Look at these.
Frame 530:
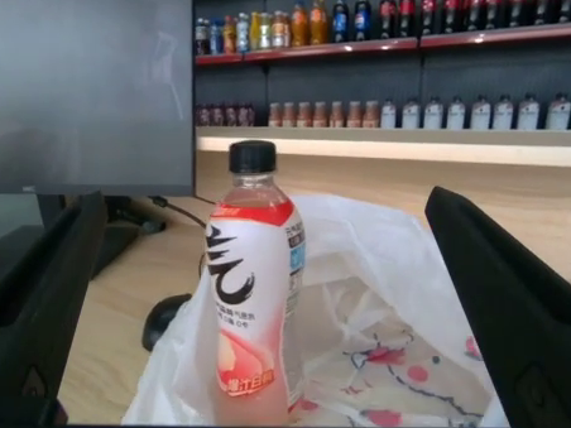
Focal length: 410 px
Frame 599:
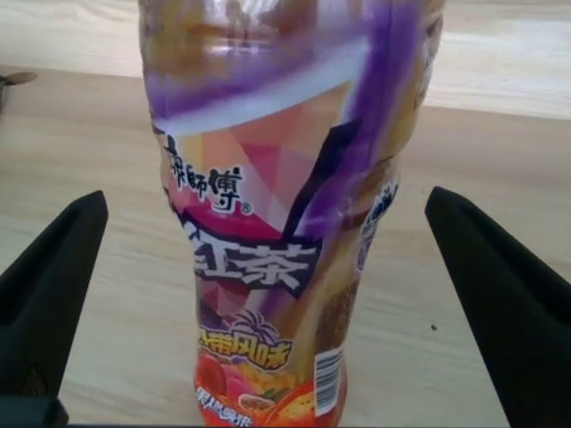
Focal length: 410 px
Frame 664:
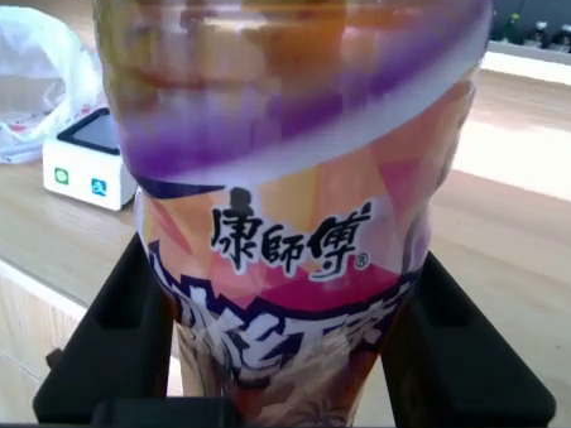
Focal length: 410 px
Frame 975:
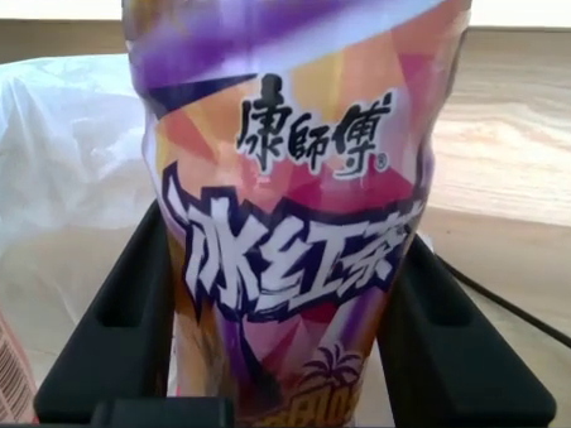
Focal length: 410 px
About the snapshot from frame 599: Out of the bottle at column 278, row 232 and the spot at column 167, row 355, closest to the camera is the bottle at column 278, row 232.
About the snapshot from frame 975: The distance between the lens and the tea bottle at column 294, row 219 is 67 millimetres.
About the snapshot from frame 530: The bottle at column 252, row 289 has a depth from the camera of 262 millimetres.
